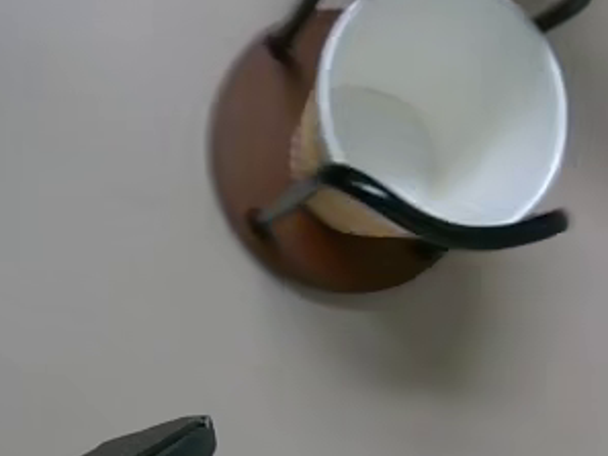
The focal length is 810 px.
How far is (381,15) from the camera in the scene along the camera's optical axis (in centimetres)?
23.8

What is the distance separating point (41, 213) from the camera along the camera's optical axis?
11.05 inches

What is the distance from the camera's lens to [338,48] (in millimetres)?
227

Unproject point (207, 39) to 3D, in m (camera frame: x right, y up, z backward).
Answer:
(-0.032, 0.064, -0.296)

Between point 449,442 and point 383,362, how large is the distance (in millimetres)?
43

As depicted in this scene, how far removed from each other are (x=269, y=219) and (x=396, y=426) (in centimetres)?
9.4

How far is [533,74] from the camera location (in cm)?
24.0

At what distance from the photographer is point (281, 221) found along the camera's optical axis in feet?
0.96

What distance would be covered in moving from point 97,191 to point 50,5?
2.42 inches

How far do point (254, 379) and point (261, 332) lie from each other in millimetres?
17

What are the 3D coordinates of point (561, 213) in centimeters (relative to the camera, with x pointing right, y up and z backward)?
(6.6, 0.4, -20.4)

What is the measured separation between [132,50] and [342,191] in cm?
12.4

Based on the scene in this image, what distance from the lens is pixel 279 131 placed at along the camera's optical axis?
298mm

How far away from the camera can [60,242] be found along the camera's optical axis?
11.08 inches

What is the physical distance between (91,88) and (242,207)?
0.06m

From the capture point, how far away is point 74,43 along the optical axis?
28.6 cm

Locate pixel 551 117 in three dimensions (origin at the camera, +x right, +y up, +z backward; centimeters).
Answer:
(7.3, 3.2, -23.5)

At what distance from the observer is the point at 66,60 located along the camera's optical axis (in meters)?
0.28
